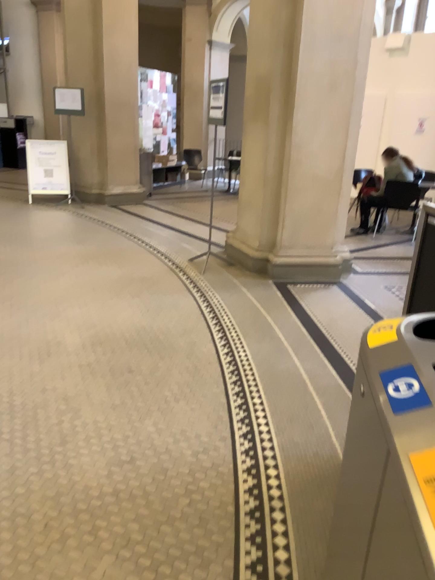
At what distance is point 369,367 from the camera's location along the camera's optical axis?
1.09 metres

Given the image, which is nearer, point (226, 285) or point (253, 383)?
point (253, 383)

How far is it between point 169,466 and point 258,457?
1.35 ft

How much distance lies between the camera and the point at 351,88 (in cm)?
427

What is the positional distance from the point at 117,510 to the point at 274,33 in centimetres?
413

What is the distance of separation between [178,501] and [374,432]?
127cm

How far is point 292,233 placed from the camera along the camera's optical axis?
470 cm

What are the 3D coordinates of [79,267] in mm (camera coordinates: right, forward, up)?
(-1381, 4758, 208)

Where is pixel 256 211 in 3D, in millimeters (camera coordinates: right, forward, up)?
(385, 4906, 794)

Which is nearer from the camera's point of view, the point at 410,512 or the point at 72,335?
the point at 410,512

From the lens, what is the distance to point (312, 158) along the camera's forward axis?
4.49 metres

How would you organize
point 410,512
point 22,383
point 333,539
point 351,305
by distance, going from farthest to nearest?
point 351,305 → point 22,383 → point 333,539 → point 410,512

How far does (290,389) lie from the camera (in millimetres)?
2812

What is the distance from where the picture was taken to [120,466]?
213cm

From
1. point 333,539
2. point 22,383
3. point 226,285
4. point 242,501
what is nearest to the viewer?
point 333,539

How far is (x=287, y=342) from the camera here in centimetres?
342

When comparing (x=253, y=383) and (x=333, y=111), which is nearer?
(x=253, y=383)

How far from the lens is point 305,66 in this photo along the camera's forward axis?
4203 millimetres

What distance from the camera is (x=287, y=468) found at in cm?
215

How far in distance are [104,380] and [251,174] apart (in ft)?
9.41

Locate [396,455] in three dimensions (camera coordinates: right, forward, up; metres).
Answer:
(0.28, 0.76, -0.26)

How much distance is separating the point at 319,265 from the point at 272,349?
5.75ft

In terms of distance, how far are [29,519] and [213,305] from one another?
236 centimetres
